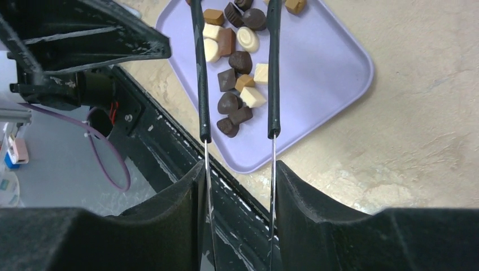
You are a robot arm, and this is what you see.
Panning which way, left or right, would bring the tray at (x=326, y=69) through the centre of the view before it exits?
right
Would the tray at (x=326, y=69) mostly fit inside a crop of the image's right half?
yes
